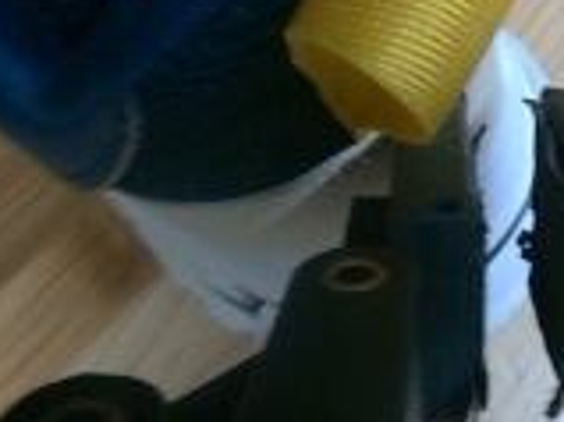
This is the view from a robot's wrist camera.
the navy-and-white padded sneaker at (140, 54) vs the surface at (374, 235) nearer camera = the surface at (374, 235)
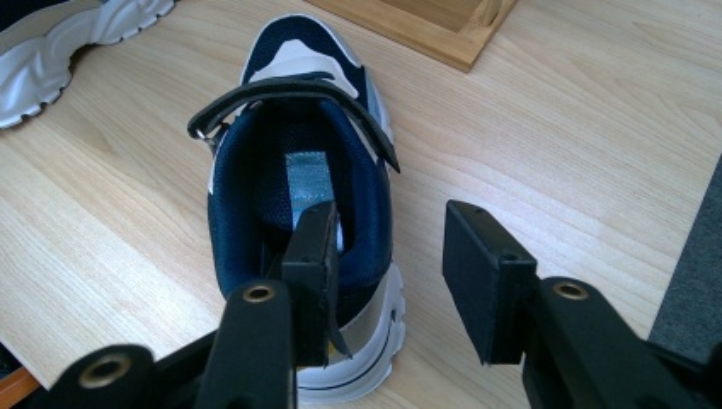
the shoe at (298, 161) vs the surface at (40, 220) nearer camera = the shoe at (298, 161)
